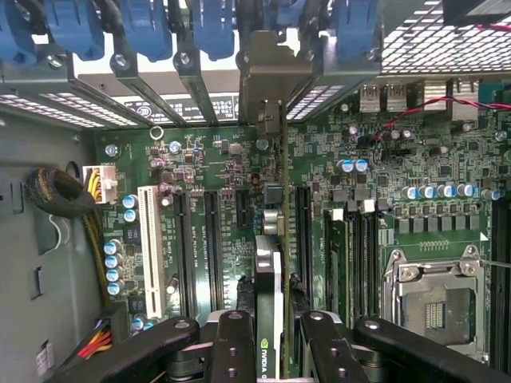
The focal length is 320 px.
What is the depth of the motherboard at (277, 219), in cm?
22.6
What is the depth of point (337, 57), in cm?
10.3
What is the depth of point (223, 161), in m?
0.213
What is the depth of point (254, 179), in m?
0.214
